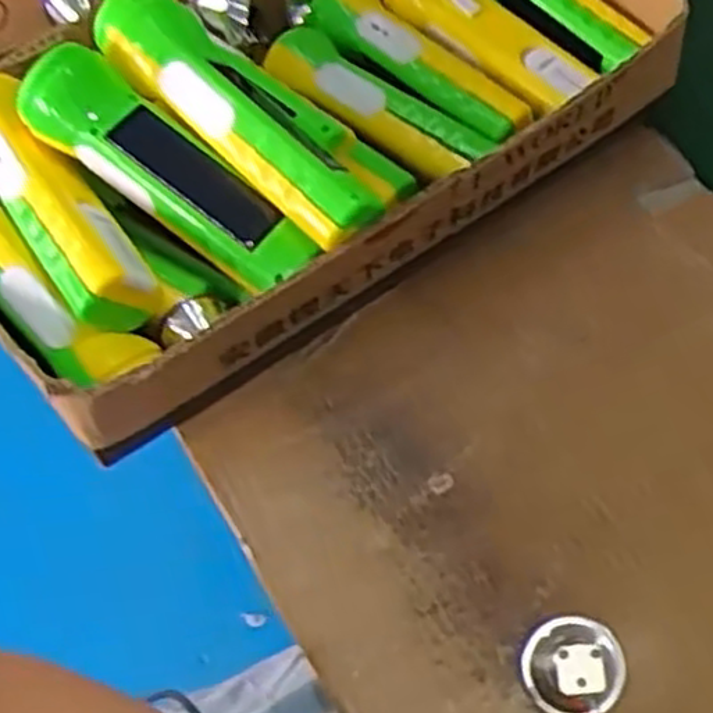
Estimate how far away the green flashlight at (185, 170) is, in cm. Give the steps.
Edge pixels: (33, 64), (282, 280)
Real size ≈ 16.6 cm
Size in pixels = sqrt((282 - 33)^2 + (280 - 64)^2) = 330 px
Focal length ≈ 980 px
Depth = focal length * real size / size in pixels = 980 * 16.6 / 330 = 49.3 cm
